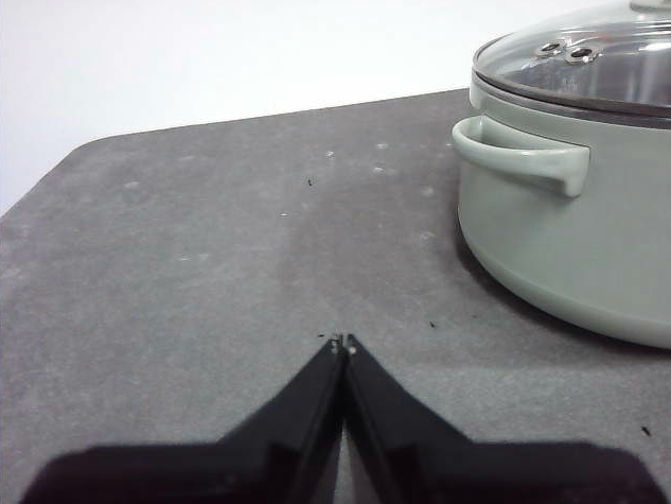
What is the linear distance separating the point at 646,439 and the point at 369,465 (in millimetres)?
199

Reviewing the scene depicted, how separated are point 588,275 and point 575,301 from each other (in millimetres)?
20

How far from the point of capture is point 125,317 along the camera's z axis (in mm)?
349

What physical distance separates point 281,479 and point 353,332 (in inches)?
9.76

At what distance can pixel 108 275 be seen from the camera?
40.0 cm

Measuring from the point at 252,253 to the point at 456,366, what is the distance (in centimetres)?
20.2

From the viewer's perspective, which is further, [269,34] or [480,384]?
[269,34]

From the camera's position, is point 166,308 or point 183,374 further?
point 166,308

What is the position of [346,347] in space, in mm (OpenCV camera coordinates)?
(3, 24, 120)

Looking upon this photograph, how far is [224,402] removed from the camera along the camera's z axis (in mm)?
272

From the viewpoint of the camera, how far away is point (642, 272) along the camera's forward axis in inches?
8.93

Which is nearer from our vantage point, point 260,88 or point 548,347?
point 548,347

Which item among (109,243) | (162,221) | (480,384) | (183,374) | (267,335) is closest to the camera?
(480,384)

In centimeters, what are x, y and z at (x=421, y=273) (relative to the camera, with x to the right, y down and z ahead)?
(6.3, 1.6, 35.3)

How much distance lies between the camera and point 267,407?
9.1 centimetres

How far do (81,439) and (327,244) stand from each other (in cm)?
22.0

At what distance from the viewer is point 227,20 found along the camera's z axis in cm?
67.9

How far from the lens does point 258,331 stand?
1.047 ft

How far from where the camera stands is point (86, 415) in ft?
0.91

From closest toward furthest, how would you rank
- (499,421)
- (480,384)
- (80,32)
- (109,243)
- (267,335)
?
1. (499,421)
2. (480,384)
3. (267,335)
4. (109,243)
5. (80,32)

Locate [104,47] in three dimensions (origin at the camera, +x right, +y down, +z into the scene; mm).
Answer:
(-321, -285, 679)

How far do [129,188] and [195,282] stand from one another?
0.24 metres

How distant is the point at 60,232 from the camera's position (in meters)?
0.48
